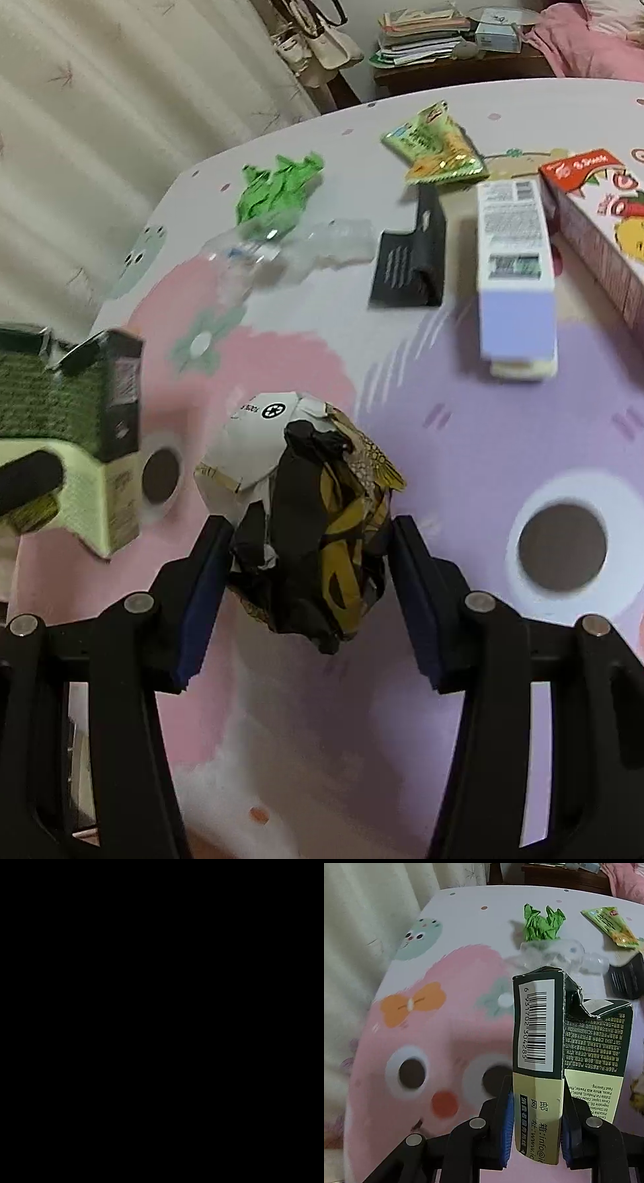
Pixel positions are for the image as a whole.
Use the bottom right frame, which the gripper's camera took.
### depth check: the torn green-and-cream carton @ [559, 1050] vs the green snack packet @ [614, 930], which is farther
green snack packet

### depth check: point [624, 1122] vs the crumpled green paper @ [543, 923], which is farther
crumpled green paper @ [543, 923]

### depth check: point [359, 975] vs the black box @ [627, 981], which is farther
point [359, 975]

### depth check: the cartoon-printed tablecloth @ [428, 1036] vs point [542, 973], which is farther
cartoon-printed tablecloth @ [428, 1036]

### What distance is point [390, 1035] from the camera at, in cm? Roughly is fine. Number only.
29

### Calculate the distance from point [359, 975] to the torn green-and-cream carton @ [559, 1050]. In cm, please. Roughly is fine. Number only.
42

